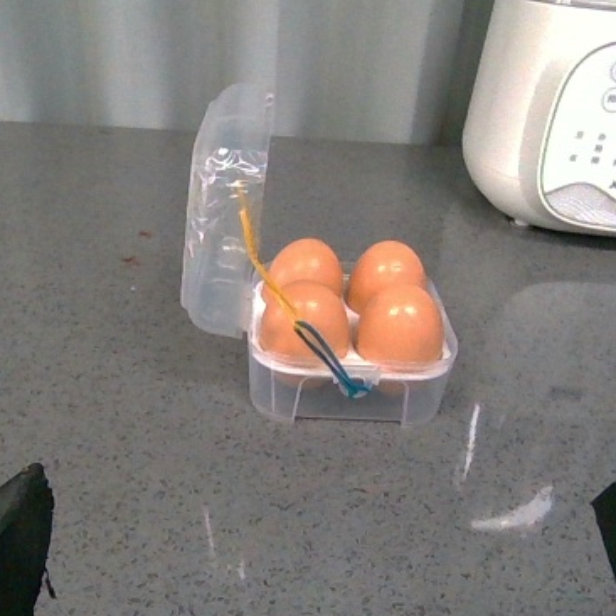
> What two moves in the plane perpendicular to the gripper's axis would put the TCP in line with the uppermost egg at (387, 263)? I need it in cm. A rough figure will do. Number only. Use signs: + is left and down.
-6, 7
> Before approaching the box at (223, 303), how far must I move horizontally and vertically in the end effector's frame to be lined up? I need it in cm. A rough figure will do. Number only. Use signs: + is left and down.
3, 7
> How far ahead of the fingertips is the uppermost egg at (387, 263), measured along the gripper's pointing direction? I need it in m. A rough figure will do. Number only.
0.25
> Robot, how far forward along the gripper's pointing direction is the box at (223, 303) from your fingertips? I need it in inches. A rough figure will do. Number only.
8
